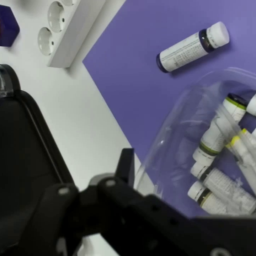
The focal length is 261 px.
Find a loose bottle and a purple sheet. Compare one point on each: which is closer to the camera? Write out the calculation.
Loose bottle: at (193, 47), depth ≈ 26.9 cm
Purple sheet: at (142, 71), depth ≈ 34.0 cm
Compare the depths: 26.9 < 34.0
Answer: loose bottle
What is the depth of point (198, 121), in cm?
30.1
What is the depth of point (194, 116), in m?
0.305
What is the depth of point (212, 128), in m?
0.275
